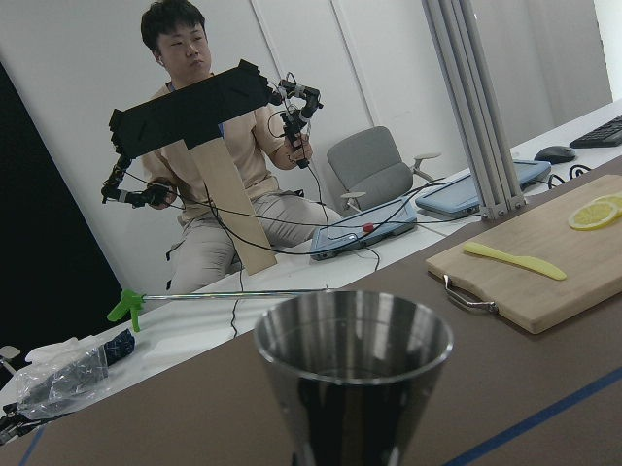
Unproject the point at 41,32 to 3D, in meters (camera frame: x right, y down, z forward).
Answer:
(-1.302, -0.980, 2.165)

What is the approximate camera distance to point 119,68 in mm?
2279

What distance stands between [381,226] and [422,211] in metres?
0.160

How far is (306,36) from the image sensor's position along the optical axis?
249.7 cm

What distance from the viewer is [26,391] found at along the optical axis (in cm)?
93.3

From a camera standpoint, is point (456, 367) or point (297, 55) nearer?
point (456, 367)

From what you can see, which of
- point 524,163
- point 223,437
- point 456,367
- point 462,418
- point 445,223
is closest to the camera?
point 462,418

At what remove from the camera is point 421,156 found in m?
2.569

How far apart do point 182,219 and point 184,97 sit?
27.67 inches

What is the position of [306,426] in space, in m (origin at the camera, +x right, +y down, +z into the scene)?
(-0.002, 0.087, 0.205)

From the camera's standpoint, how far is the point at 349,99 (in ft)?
8.628

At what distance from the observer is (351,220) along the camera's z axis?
1.322 metres

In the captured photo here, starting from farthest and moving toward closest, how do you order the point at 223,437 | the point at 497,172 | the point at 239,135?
the point at 239,135, the point at 497,172, the point at 223,437

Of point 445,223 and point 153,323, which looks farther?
point 153,323

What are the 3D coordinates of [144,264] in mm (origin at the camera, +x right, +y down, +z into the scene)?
(-918, 160, 2484)

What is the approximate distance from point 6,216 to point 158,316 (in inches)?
56.22

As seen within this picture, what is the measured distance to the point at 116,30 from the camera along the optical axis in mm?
2243

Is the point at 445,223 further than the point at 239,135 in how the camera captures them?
No

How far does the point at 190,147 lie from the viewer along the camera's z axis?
47.84 inches

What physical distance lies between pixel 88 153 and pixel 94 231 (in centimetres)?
40.5

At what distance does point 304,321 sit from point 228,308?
92.4 centimetres

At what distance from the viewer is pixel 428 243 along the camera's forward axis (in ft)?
3.425

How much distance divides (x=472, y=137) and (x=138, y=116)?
33.69 inches
